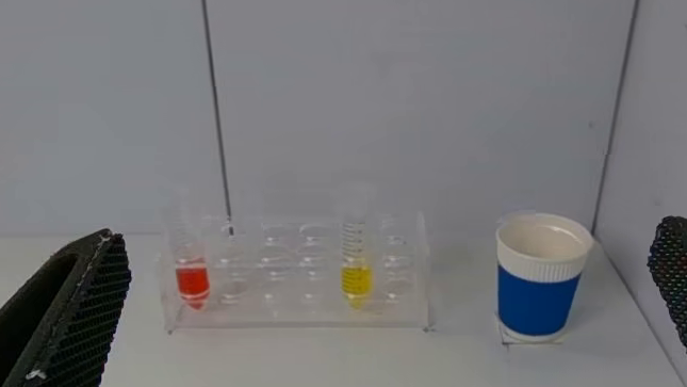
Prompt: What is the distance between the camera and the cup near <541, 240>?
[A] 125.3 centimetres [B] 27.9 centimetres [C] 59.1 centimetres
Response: [C] 59.1 centimetres

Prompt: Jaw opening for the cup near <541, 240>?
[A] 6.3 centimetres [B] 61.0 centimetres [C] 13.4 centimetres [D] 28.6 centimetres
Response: [A] 6.3 centimetres

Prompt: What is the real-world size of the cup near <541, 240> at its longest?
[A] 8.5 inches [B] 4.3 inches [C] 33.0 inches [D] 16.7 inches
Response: [B] 4.3 inches

